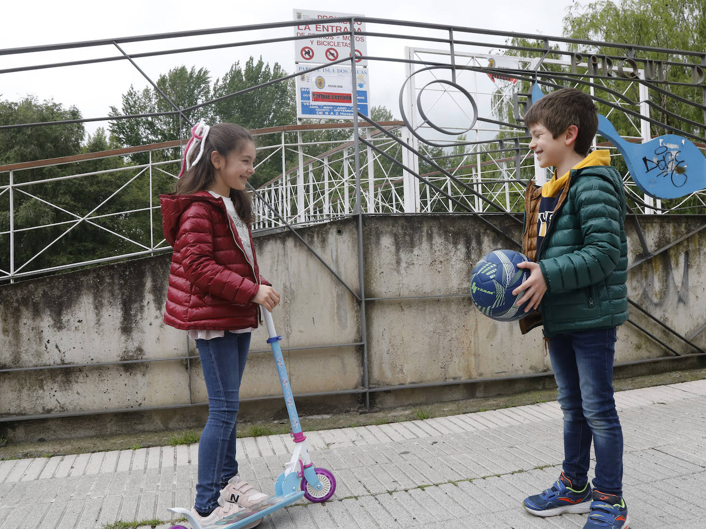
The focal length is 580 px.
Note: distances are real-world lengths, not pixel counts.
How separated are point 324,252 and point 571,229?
2.80m

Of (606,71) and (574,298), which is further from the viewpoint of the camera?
(606,71)

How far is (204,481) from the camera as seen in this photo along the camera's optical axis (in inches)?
106

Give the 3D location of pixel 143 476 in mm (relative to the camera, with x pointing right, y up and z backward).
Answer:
(-1375, -1394, -3837)

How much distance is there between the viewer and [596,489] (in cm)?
269

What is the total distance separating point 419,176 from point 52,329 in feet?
11.3

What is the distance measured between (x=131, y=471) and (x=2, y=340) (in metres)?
1.74

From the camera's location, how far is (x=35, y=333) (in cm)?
477

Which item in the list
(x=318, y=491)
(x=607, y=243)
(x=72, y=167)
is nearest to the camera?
(x=607, y=243)

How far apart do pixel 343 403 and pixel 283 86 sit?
541 inches

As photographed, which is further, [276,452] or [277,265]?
[277,265]

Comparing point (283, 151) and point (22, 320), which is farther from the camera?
point (283, 151)

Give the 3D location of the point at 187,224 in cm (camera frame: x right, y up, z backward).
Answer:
(-78, 19, -277)

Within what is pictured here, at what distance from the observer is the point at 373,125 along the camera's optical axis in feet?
17.8

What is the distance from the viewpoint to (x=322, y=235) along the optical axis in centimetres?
517

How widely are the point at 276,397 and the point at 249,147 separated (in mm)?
2619

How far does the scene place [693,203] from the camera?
53.2ft

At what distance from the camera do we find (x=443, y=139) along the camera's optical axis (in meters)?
6.02

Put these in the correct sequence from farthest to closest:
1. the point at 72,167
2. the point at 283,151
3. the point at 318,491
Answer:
the point at 72,167 → the point at 283,151 → the point at 318,491

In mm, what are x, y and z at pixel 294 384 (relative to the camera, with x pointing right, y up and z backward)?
(-509, -1051, -5079)

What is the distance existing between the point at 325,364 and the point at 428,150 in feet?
10.4

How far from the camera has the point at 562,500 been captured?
290cm

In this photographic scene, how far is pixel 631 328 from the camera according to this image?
597cm
